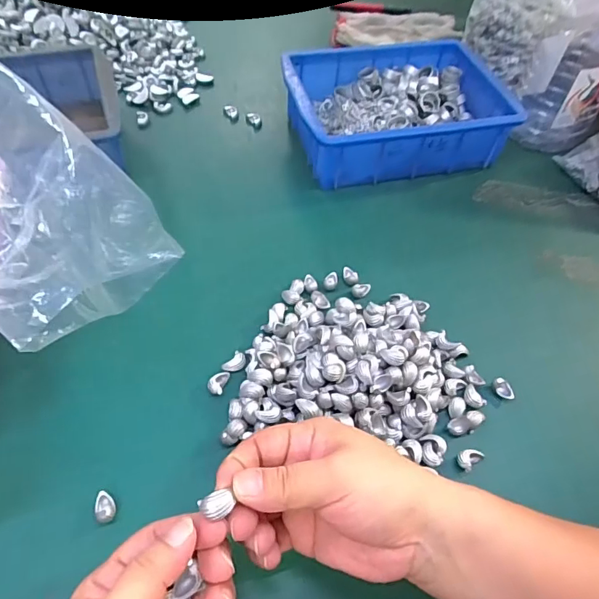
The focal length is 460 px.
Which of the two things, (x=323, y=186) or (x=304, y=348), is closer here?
(x=304, y=348)

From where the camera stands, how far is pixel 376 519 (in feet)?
0.72

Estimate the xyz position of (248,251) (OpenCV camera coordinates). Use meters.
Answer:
(-0.050, -0.048, 0.454)

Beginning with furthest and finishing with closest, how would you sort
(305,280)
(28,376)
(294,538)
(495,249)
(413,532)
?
(495,249) → (305,280) → (28,376) → (294,538) → (413,532)

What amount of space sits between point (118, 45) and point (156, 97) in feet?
0.35

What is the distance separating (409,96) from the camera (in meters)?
0.55

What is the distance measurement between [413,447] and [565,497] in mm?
120

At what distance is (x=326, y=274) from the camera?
437 mm

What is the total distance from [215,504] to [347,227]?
334mm

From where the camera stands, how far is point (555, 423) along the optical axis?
1.225 ft

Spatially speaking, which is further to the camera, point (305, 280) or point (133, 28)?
point (133, 28)

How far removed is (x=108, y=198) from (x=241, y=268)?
0.13 m

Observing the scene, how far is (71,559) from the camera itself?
29.4 centimetres

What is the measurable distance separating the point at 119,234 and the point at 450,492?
1.106 feet

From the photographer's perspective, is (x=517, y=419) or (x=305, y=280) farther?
(x=305, y=280)

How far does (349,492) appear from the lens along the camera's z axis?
21.9 centimetres

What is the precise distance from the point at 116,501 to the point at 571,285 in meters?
0.44

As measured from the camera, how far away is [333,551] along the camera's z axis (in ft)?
0.81

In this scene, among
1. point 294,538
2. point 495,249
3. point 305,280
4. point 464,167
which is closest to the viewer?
point 294,538

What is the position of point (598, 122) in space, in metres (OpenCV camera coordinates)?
(0.378, -0.223, 0.582)

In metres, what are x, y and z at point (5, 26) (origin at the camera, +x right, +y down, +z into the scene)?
(-0.364, -0.338, 0.571)

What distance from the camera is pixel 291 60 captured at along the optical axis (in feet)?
1.79

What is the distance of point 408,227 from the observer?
0.50 m
